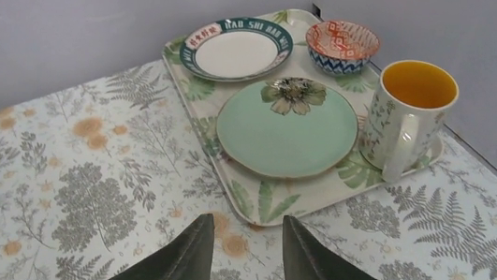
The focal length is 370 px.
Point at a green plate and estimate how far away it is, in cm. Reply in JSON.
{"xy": [232, 50], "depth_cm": 66.9}
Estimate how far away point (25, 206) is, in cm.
49.0
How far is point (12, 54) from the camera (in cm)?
60.3
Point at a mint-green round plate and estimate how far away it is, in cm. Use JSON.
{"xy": [288, 127], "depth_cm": 53.5}
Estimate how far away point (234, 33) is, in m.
0.702
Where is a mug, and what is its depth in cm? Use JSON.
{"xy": [415, 95], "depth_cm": 45.8}
